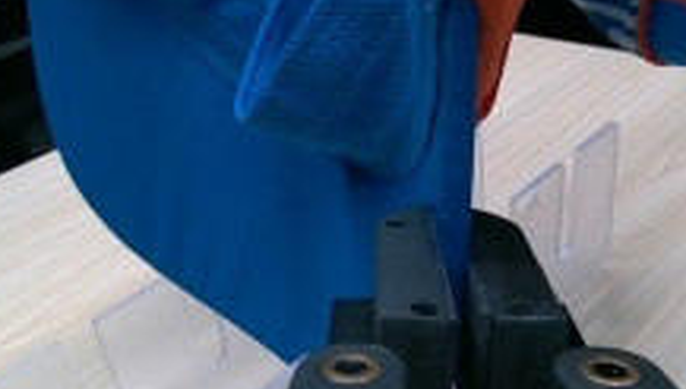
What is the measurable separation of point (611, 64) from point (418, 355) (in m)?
0.434

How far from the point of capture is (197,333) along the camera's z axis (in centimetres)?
24.9

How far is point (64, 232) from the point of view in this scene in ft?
1.255

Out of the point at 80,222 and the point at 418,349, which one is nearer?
the point at 418,349

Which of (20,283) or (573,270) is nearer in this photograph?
(573,270)

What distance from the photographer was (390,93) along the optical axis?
4.40 inches

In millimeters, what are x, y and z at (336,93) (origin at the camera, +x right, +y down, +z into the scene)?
(-1, -16, 113)

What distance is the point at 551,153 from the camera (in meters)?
0.372

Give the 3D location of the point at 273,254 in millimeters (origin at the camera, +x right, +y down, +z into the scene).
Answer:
(-17, 16, 176)

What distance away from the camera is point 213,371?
259mm

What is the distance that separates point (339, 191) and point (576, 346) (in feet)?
0.258

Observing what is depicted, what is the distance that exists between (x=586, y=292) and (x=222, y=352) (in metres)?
0.148

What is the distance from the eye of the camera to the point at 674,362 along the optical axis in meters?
0.234

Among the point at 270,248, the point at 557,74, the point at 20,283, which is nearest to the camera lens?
the point at 270,248

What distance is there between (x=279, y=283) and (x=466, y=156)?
92 mm

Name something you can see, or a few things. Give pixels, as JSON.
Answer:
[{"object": "cloth", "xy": [251, 128]}]

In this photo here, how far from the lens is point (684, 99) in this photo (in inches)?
15.87

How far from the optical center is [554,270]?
25.8 centimetres
